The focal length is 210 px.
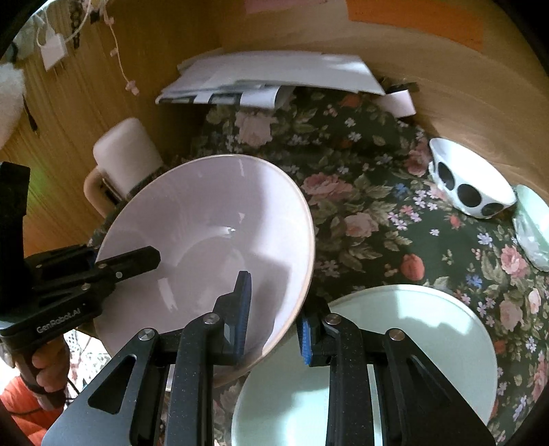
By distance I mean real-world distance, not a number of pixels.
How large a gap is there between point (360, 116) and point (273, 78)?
0.352 feet

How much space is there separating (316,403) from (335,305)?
0.243 feet

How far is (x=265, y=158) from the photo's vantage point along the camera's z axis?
298mm

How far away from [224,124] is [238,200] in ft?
0.563

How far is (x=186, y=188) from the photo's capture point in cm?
16.4

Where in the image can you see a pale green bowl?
(532,226)

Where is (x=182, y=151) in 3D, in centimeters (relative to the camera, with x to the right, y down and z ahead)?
(-14.0, -12.3, 30.6)

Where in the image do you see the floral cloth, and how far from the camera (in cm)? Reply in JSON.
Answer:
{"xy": [360, 164], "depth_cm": 25.9}

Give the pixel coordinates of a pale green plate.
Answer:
(445, 349)

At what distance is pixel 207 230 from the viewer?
0.171m

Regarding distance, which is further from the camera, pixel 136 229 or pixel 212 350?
pixel 136 229

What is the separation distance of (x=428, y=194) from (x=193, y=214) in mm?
262

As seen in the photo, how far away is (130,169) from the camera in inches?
8.55

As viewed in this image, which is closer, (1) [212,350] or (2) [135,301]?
(1) [212,350]

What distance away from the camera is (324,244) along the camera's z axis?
0.650 ft

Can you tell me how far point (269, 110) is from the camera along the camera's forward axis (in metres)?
0.231

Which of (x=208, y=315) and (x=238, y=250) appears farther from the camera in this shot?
(x=238, y=250)

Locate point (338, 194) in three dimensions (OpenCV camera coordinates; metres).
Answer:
(0.080, -0.039, 0.234)

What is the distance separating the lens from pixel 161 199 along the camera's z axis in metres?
0.162

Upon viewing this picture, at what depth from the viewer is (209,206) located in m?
0.167
